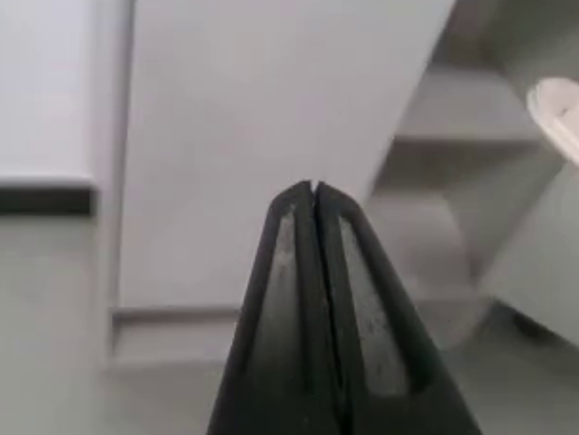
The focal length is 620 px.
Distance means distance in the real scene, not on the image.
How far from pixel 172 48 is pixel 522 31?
44.9cm

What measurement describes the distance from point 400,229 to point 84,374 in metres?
0.420

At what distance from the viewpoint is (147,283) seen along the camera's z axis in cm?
56.9

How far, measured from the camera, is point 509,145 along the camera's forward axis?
70.6 cm

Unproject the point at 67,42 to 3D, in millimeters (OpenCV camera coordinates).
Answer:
(-230, -179, 626)

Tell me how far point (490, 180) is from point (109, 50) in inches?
19.77

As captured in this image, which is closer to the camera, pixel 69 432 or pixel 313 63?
pixel 313 63

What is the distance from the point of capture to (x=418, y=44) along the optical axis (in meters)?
0.451

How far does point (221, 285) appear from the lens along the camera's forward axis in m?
0.602

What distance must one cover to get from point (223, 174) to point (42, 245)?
0.393m

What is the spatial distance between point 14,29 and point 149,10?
0.303 meters

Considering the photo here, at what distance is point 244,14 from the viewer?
0.395 meters

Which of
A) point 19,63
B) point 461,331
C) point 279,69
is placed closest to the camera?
point 279,69

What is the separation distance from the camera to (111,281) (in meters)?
0.553

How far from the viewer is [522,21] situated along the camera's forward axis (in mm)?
687

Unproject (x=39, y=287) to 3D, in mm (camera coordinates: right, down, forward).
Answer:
(-309, 85, 742)

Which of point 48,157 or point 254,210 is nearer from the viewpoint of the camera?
point 254,210

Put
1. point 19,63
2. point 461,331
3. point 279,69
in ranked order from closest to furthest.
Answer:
point 279,69 < point 19,63 < point 461,331

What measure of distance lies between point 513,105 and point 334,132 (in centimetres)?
29.6

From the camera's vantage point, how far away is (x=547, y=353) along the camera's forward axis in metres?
0.893

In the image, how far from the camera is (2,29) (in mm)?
599

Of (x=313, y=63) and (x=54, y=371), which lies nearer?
(x=313, y=63)

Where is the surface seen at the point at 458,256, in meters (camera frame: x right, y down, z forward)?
(0.209, 0.049, 0.784)
